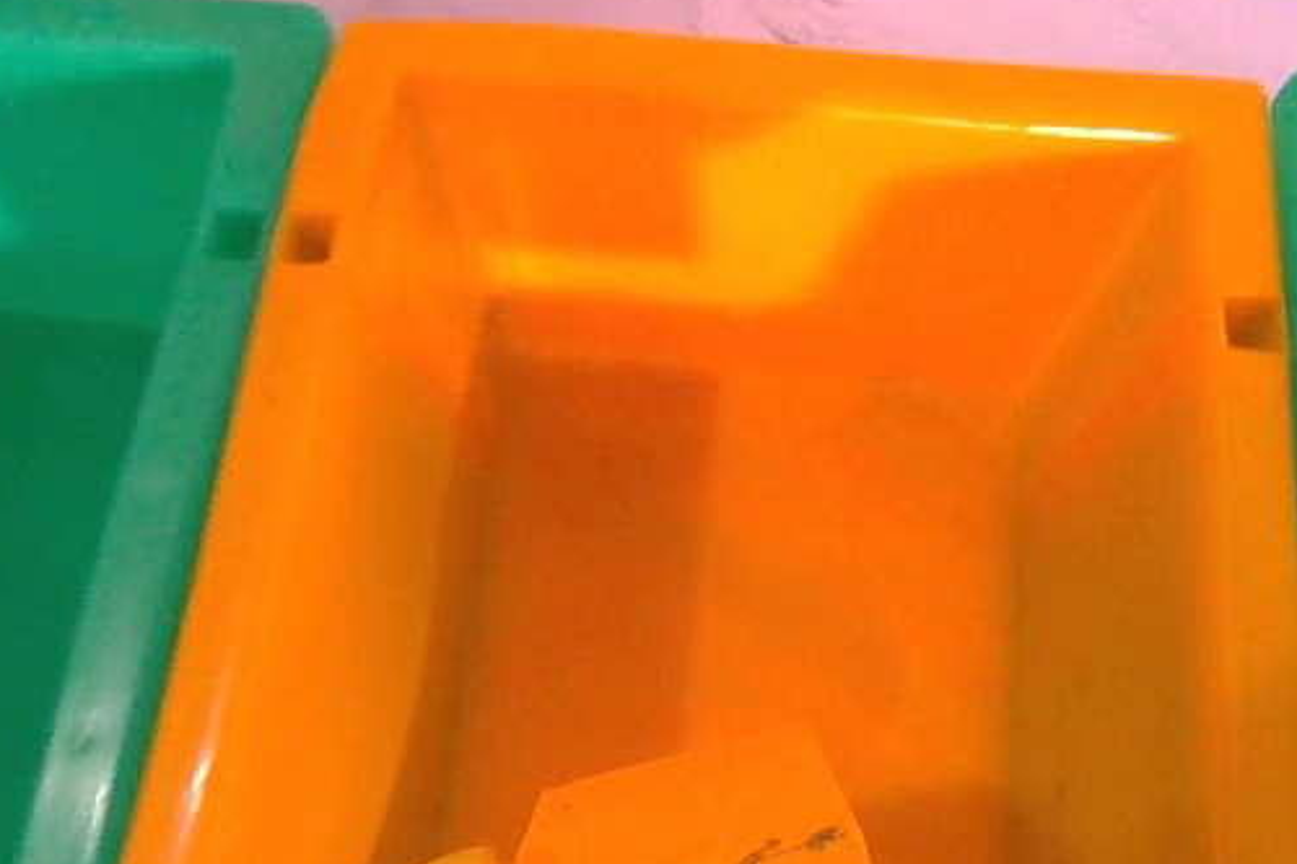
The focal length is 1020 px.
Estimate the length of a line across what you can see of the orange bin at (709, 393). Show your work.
True span ≈ 11.9 cm
Edge pixels: (214, 517), (1296, 530)
Span in the image = √((1296 − 214)² + (530 − 517)²) = 1082 px
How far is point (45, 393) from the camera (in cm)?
19.8
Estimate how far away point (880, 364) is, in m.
0.182
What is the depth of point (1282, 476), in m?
0.114
